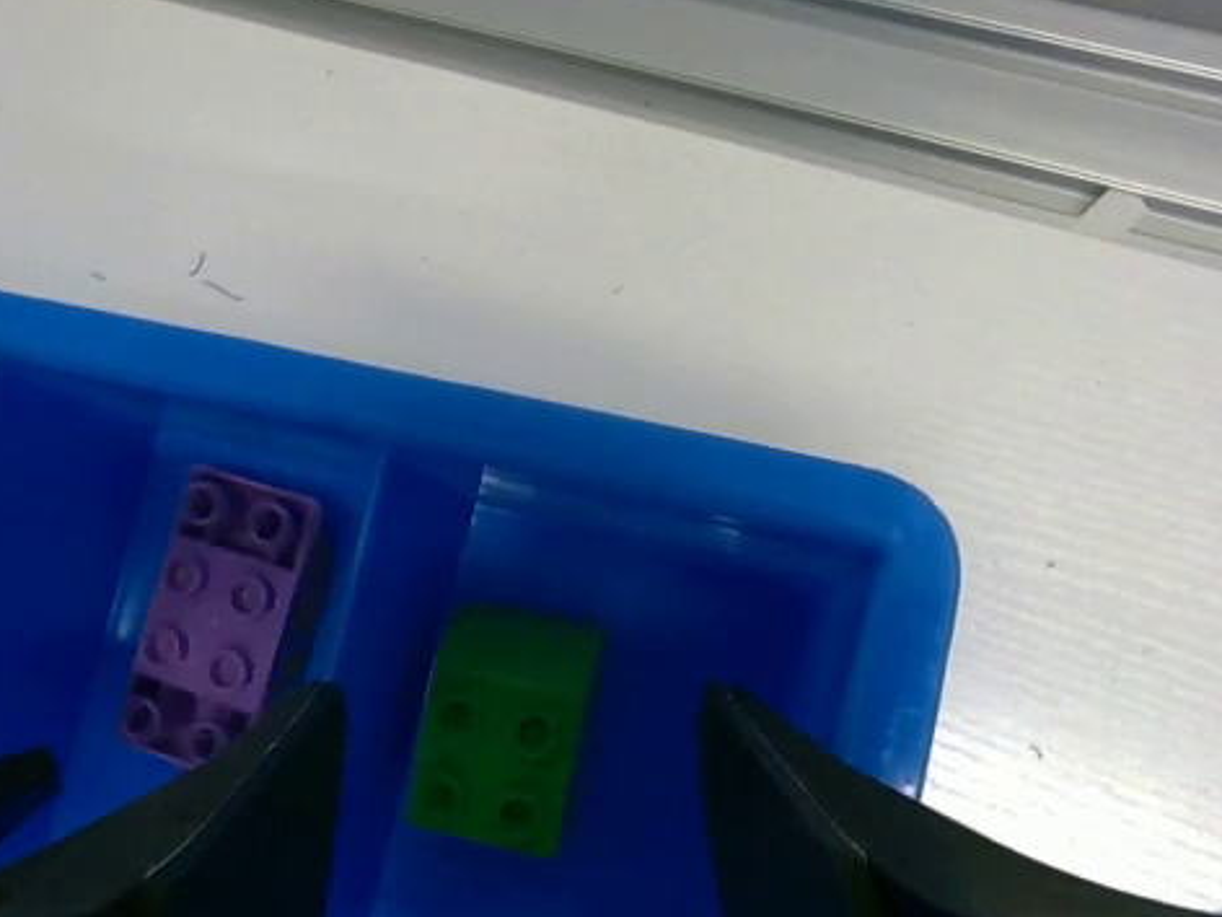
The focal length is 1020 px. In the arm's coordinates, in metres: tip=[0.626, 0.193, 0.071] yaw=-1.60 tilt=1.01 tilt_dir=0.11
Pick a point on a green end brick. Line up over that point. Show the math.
Green end brick: at (511, 687)
Where the gripper would land: (576, 706)
Error right in the picture: about -0.012 m
Error up in the picture: about 0.004 m
Picture right, in the arm's axes = (cos(yaw), sin(yaw)) = (cos(-1.60), sin(-1.60)) = (-0.029, -1.000)
Picture up, in the arm's axes = (-sin(yaw), cos(yaw)) = (1.000, -0.029)
Move = error right * picture right + error up * picture up = -0.012 * (-0.029, -1.000) + 0.004 * (1.000, -0.029) = (0.004, 0.012) m
New position = tip + move = (0.626, 0.193) + (0.004, 0.012) = (0.630, 0.205) m
Length of the move = sqrt(0.004^2 + 0.012^2) = 0.013 m
Lined up before the move (within 0.02 m)? 0.013 < 0.02, so yes
